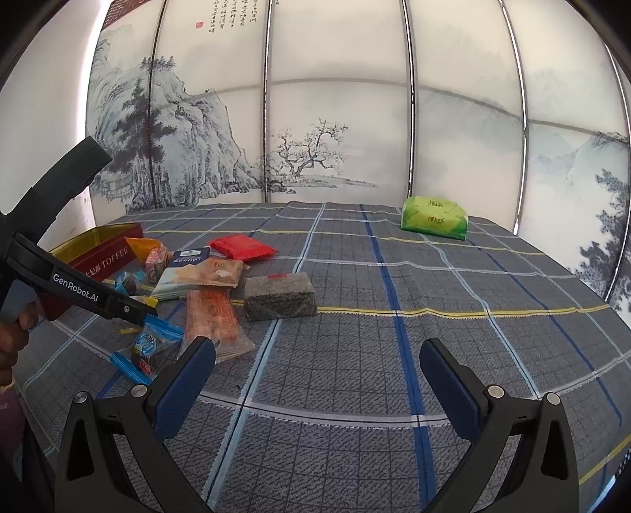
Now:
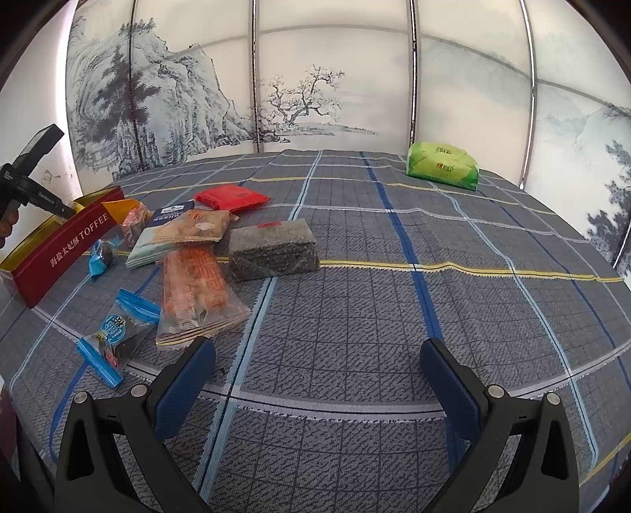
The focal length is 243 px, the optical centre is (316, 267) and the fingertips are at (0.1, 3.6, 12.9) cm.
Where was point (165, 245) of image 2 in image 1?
[187, 285]
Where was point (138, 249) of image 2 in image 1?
[162, 285]
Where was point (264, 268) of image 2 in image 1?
[271, 312]
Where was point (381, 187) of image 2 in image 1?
[375, 242]
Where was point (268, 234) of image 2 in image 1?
[276, 284]
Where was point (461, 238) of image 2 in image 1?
[443, 287]
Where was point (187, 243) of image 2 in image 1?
[208, 286]
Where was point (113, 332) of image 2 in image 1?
[146, 346]
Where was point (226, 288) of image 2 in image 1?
[237, 326]
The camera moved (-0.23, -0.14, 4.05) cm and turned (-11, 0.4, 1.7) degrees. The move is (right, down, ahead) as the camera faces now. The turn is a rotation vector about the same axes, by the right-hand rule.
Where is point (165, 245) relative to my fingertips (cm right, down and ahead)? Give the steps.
Match in image 1: (187, 285)
Lens distortion: too large to triangulate
Depth by eye ≈ 18.3 cm
Right of the camera ≈ -13.2 cm
Down from the camera ≈ -1.9 cm
From the fingertips = (right, down, depth) − fingertips = (-13.2, -1.9, 18.3) − (0.1, 3.6, 12.9) = (-13.3, -5.5, 5.4) cm
Between the fingers? no
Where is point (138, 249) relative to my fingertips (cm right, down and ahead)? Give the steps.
Match in image 1: (162, 285)
Lens distortion: too large to triangulate
Depth by eye ≈ 17.7 cm
Right of the camera ≈ -16.2 cm
Down from the camera ≈ -1.7 cm
From the fingertips = (right, down, depth) − fingertips = (-16.2, -1.7, 17.7) − (0.1, 3.6, 12.9) = (-16.3, -5.3, 4.8) cm
Between the fingers? no
